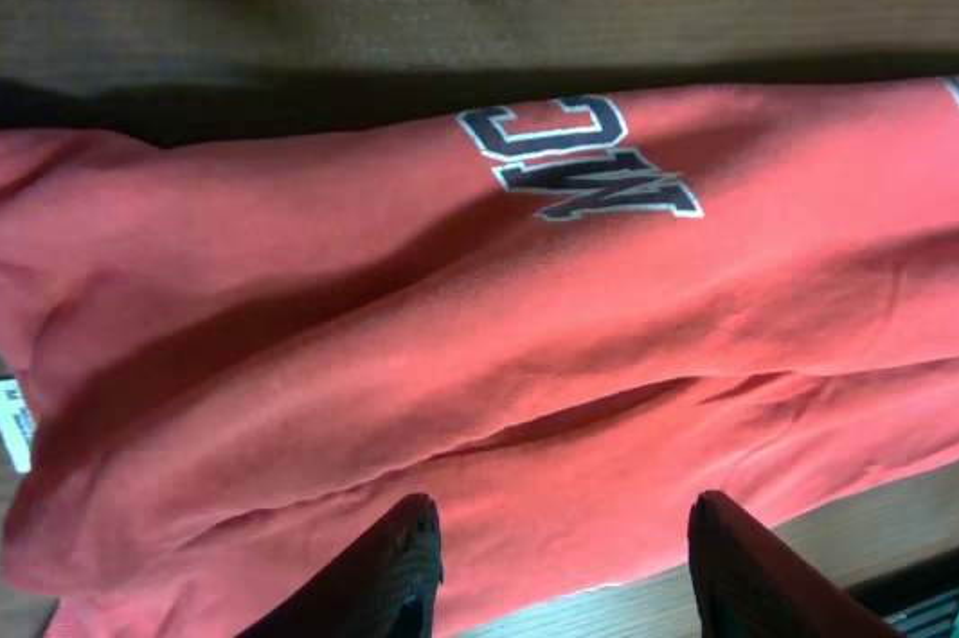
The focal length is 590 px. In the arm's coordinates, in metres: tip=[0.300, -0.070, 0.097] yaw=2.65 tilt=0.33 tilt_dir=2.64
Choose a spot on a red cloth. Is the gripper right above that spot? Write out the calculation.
Red cloth: pixel (524, 333)
Going straight down, the gripper lands at: (489, 365)
Gap right in the image ≈ 0.009 m
Gap up in the image ≈ 0.008 m
Image right, in the arm's axes = (cos(yaw), sin(yaw)) = (cos(2.65), sin(2.65)) = (-0.882, 0.472)
Image up, in the arm's axes = (-sin(yaw), cos(yaw)) = (-0.472, -0.882)
Move = gap right × image right + gap up × image up = 0.009 × (-0.882, 0.472) + 0.008 × (-0.472, -0.882) = (-0.012, -0.003) m
Goal = tip + move = (0.300, -0.070) + (-0.012, -0.003) = (0.288, -0.073) m
Length of the move = √((-0.012)² + (-0.003)²) = 0.012 m
Lined up (within 0.02 m)? 0.012 < 0.02, so yes
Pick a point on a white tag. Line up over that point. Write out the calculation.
White tag: pixel (13, 423)
Going straight down, the gripper lands at: (489, 365)
Gap right in the image ≈ -0.125 m
Gap up in the image ≈ -0.029 m
Image right, in the arm's axes = (cos(yaw), sin(yaw)) = (cos(2.65), sin(2.65)) = (-0.882, 0.472)
Image up, in the arm's axes = (-sin(yaw), cos(yaw)) = (-0.472, -0.882)
Move = gap right × image right + gap up × image up = -0.125 × (-0.882, 0.472) + (-0.029) × (-0.472, -0.882) = (0.124, -0.033) m
Goal = tip + move = (0.300, -0.070) + (0.124, -0.033) = (0.424, -0.103) m
Length of the move = √(0.124² + (-0.033)²) = 0.128 m
Lined up before moving (within 0.02 m)? 0.128 ≥ 0.02, so no
